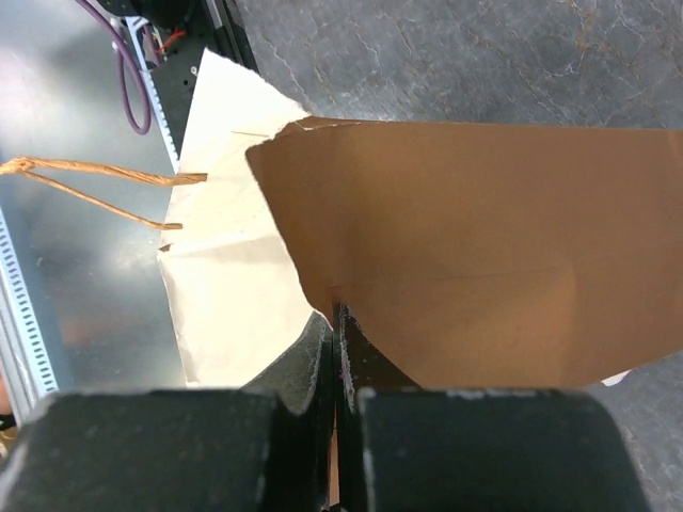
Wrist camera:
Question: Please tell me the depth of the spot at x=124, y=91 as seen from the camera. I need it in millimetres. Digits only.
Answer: 529

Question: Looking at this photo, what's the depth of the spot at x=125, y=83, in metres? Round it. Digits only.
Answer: 0.54

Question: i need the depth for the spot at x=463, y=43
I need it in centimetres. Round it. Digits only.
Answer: 39

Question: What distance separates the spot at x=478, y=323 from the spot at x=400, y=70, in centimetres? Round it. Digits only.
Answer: 31

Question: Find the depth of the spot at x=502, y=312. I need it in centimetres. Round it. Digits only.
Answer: 20

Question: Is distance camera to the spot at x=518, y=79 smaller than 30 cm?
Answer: no

